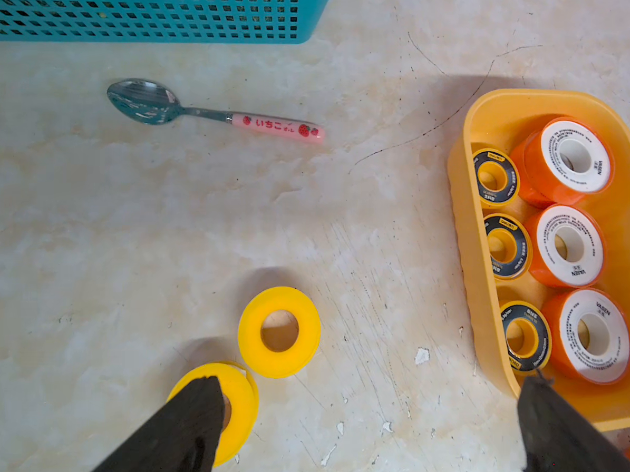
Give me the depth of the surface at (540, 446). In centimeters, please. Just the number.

8.3

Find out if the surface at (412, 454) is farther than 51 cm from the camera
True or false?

False.

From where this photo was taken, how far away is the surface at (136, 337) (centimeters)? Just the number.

28.0

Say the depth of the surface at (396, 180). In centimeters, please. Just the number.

31.4

